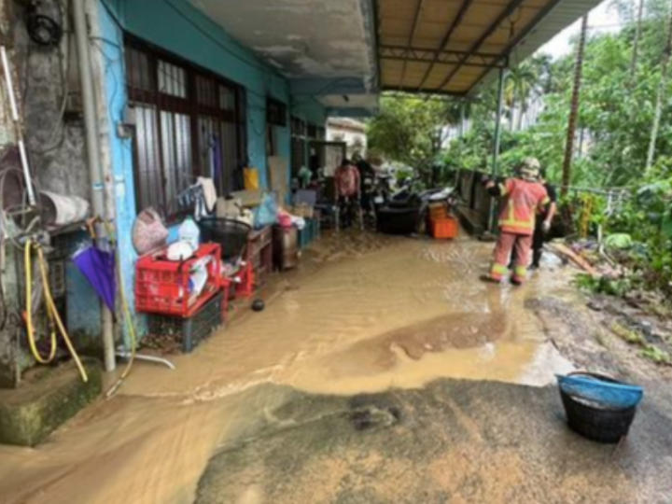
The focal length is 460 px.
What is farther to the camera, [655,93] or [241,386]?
[655,93]

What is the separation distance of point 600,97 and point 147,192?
12500mm

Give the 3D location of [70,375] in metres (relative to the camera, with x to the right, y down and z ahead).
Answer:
(-1.76, 0.82, 3.16)

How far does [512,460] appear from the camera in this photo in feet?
8.54

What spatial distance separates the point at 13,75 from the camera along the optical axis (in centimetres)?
290

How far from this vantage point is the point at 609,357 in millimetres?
3958

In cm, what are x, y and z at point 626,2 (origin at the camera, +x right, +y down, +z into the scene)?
(1724, -1479, 2660)

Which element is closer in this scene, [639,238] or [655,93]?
[639,238]

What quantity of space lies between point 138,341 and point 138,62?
98.8 inches

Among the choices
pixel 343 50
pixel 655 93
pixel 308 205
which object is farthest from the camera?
pixel 655 93

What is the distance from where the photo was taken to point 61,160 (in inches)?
143

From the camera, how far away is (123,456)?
8.94ft

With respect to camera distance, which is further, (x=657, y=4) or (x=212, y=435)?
(x=657, y=4)

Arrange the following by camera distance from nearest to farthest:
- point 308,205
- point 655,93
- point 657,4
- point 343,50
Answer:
point 343,50 < point 308,205 < point 655,93 < point 657,4

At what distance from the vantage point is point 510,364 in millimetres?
3863

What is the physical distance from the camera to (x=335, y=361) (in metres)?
3.94

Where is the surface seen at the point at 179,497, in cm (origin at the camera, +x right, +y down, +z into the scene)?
(-79, 124, 237)

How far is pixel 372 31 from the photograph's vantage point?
19.0 feet

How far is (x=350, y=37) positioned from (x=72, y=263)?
4161mm

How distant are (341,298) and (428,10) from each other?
4457mm

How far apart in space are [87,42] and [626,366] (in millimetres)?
4882

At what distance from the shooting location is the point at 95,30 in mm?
3422

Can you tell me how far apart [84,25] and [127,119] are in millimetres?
772
